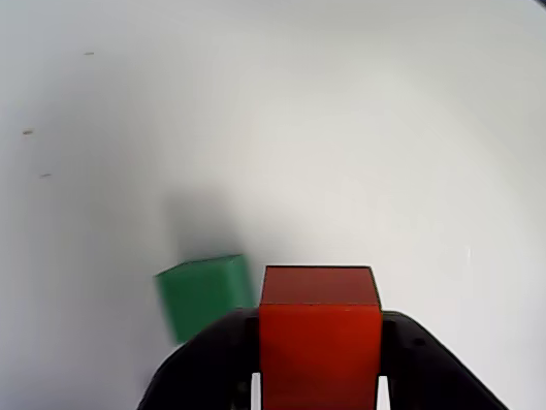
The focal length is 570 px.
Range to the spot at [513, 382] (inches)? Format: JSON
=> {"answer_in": 6}
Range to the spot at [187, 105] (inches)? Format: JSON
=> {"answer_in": 7}
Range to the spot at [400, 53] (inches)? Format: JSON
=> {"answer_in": 7}
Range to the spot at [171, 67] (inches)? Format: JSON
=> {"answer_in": 7}
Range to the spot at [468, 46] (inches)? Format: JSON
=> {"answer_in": 6}
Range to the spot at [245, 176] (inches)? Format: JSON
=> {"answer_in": 7}
